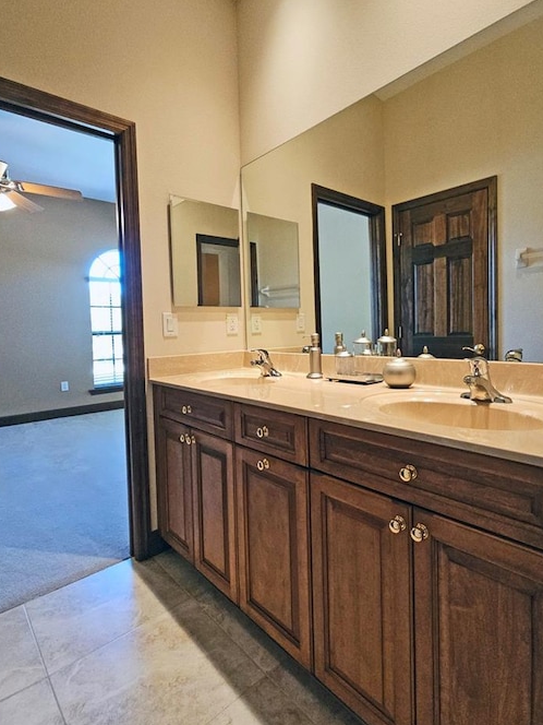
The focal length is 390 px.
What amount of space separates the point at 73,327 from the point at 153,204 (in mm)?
4398

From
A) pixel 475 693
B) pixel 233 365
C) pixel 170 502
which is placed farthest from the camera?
pixel 233 365

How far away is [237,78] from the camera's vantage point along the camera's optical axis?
2182mm

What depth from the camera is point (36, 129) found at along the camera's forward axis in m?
3.56

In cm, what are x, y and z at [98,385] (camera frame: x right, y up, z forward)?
(-250, -31, 602)

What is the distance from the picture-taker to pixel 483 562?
2.49 ft

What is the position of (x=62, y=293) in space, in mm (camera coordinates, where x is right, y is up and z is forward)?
(-2854, 982, 5634)

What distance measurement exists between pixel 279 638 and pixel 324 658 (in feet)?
0.65

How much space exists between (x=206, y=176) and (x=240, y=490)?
5.37 feet

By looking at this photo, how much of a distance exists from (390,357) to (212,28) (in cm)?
204

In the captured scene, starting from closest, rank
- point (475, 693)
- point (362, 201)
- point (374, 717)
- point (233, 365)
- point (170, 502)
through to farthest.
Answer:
point (475, 693)
point (374, 717)
point (362, 201)
point (170, 502)
point (233, 365)

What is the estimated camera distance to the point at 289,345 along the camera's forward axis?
207 centimetres

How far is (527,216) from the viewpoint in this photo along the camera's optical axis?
3.75 ft

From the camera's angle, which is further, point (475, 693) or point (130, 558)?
point (130, 558)

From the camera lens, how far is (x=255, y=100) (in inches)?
82.0

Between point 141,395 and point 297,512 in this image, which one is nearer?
point 297,512

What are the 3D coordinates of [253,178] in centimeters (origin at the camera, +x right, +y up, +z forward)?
(-9, 104, 218)

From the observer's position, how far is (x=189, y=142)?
6.69 ft

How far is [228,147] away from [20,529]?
2.51m

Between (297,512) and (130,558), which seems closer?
(297,512)

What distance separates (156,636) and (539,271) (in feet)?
5.96

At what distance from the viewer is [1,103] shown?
1589mm

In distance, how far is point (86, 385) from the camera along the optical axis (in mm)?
5892
